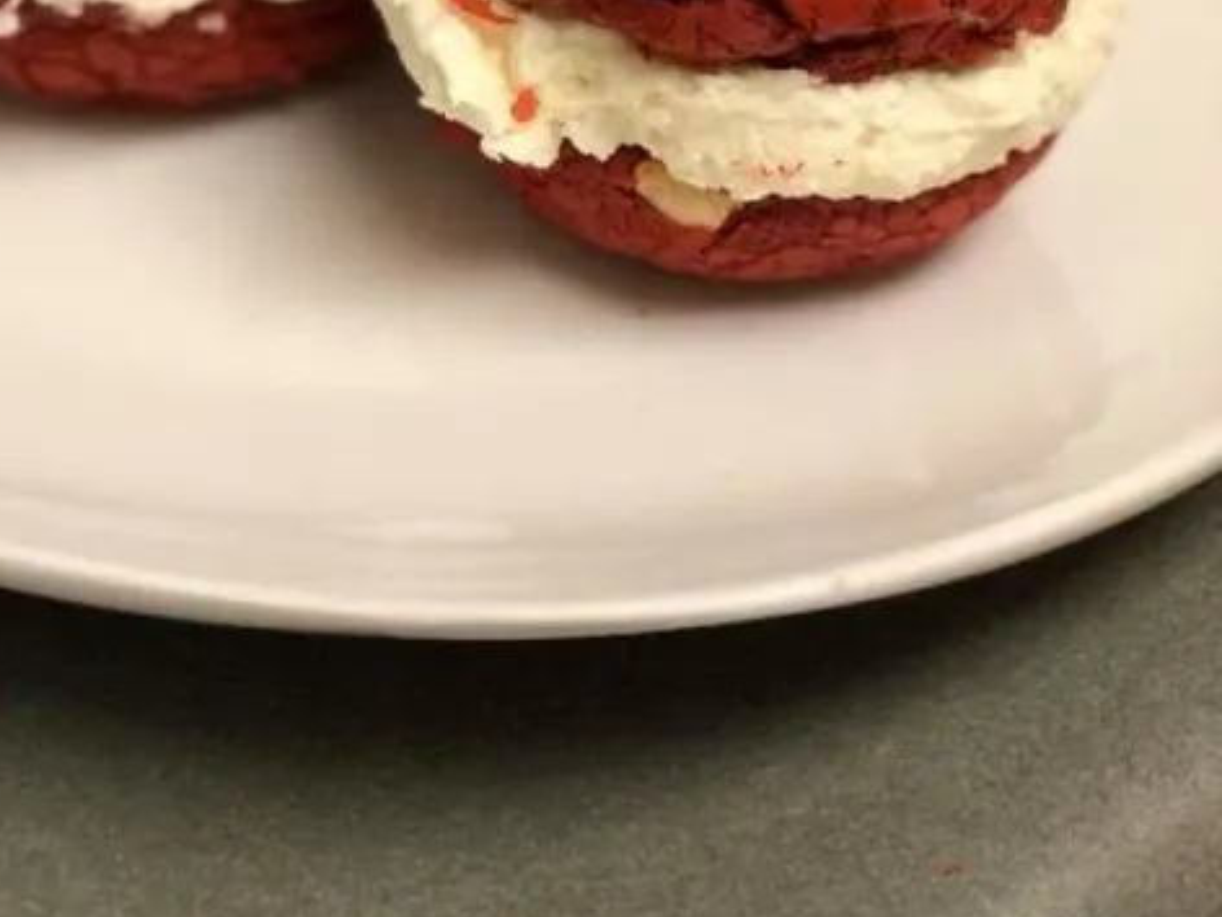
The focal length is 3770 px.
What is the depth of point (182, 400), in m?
0.387
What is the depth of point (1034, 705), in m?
0.369
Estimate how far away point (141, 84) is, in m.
0.418
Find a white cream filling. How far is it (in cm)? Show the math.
Pixel: (700, 104)
Edge pixels: (389, 27), (1057, 130)
Span in pixels = √((1057 - 389)² + (130 - 27)²) = 676 px
True span ≈ 6.9 cm
Depth = focal length × true span / span in pixels = 3770 × 6.9 / 676 = 38.5 cm
